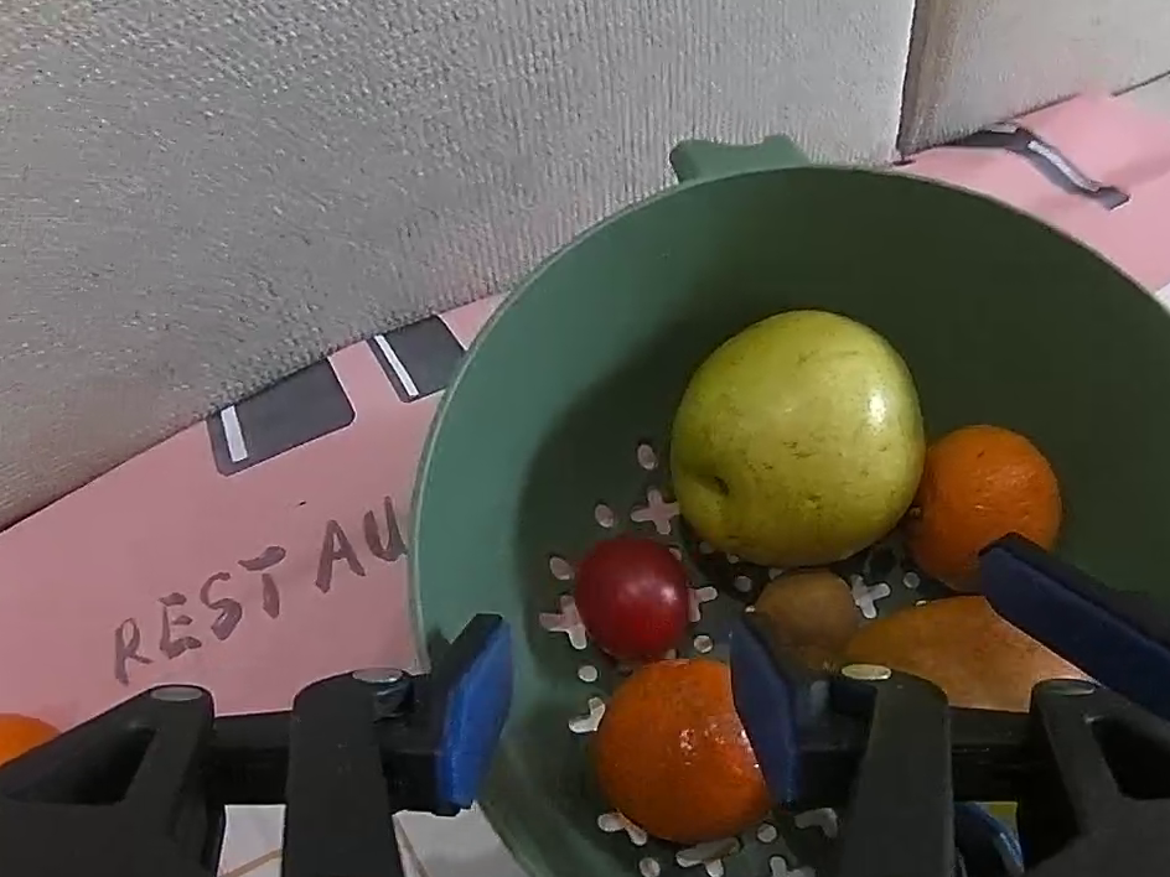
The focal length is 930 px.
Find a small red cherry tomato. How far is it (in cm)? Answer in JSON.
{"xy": [631, 596], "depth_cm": 21.7}
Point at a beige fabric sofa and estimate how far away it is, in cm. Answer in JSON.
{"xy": [243, 24], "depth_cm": 21.6}
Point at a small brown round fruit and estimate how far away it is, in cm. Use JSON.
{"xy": [807, 612], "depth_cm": 21.6}
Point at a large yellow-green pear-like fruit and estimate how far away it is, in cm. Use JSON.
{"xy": [795, 439], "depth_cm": 20.6}
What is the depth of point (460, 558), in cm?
18.4
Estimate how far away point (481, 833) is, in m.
0.206
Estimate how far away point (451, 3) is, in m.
0.242
